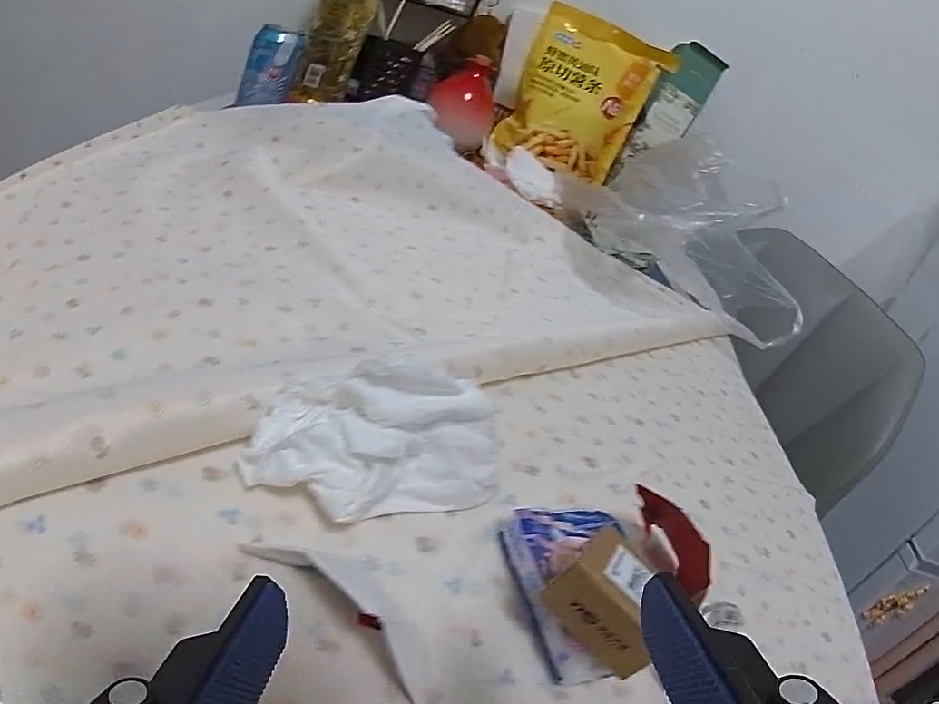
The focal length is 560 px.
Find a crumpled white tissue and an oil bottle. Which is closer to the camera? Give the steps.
Crumpled white tissue: pixel (371, 436), depth ≈ 20.0 cm
Oil bottle: pixel (339, 37), depth ≈ 61.1 cm
Depths: 20.0 < 61.1
Closer to the camera: crumpled white tissue
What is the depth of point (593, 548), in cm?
18.5
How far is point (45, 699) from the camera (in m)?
0.115
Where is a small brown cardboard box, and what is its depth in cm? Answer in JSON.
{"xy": [593, 613], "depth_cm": 17.8}
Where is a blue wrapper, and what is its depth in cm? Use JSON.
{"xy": [539, 536], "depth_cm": 22.1}
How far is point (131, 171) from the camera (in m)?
0.337
